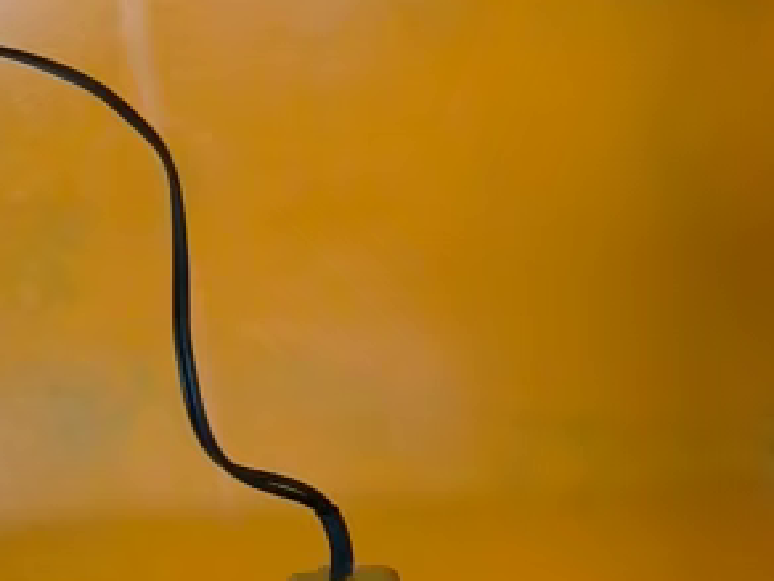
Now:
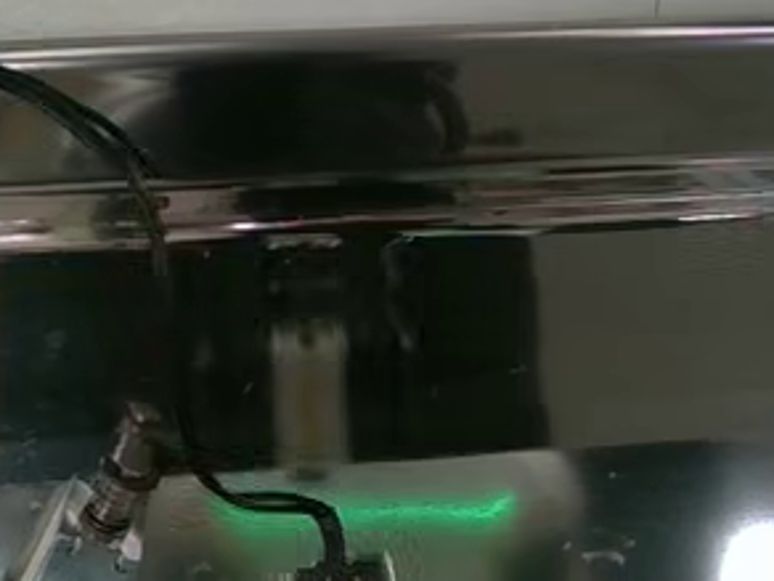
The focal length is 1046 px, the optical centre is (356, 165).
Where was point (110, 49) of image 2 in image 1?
out of view
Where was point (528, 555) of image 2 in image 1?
out of view
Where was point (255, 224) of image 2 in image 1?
out of view
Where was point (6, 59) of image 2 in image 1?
out of view
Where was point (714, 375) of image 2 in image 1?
out of view
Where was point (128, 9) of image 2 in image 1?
out of view
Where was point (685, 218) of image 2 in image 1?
out of view
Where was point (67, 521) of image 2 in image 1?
out of view
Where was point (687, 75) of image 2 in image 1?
out of view
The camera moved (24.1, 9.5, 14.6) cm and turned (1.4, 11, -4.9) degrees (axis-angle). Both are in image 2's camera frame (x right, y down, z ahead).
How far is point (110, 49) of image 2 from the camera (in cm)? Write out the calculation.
Match in image 1: out of view, so can't triangulate
Depth by eye ≈ 11.3 cm
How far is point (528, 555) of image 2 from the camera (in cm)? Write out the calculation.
Match in image 1: out of view, so can't triangulate
Depth by eye ≈ 13.6 cm
